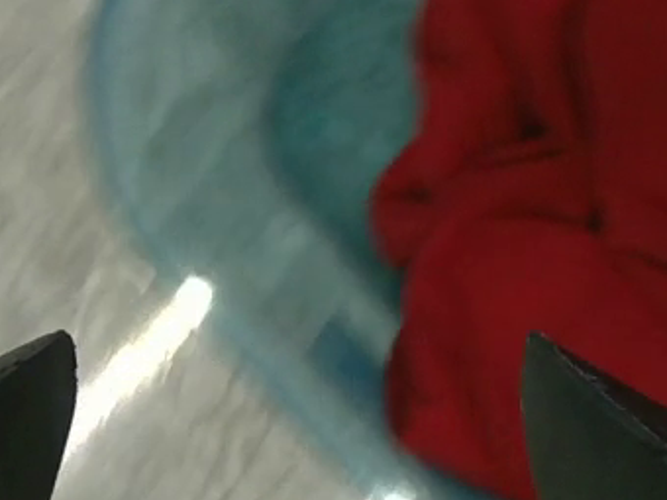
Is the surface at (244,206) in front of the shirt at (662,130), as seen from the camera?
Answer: No.
